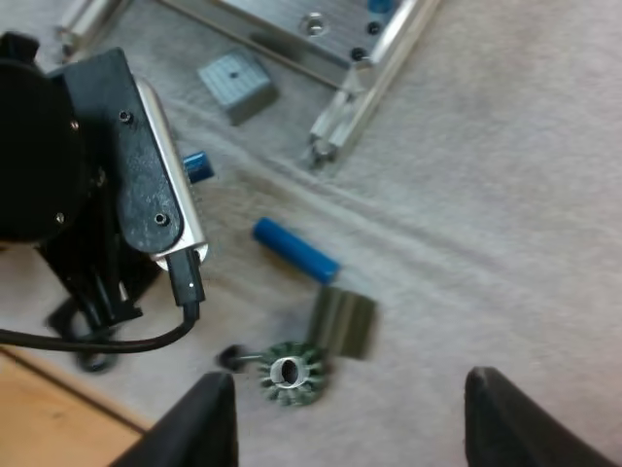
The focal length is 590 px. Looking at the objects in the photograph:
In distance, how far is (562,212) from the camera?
0.412 meters

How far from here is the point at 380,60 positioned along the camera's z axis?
1.318ft

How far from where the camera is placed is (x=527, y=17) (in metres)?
0.454

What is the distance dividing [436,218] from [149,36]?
0.276 metres

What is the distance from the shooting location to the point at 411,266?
16.27 inches

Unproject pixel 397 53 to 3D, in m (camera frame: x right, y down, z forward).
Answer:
(0.058, -0.138, 0.433)

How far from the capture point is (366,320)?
0.383 metres

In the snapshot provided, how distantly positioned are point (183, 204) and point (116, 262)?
0.048m

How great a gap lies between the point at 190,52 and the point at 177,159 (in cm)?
25.6

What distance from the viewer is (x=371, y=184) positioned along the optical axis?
43.3 centimetres

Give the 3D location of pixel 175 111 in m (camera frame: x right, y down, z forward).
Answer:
(-0.112, -0.103, 0.465)

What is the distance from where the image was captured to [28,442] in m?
0.414

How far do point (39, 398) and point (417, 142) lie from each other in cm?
32.7

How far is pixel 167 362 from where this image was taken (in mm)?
416

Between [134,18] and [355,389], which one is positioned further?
[134,18]

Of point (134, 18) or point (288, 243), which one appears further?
point (134, 18)

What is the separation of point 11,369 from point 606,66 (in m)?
0.485

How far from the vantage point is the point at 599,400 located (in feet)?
1.236

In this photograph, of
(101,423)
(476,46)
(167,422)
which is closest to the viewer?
(167,422)

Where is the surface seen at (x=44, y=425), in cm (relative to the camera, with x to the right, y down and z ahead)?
(-19.1, 12.7, 41.6)

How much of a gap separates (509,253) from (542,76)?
0.454 feet

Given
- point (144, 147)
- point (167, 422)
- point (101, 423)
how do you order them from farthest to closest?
point (101, 423) > point (144, 147) > point (167, 422)

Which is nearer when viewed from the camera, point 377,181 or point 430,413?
point 430,413
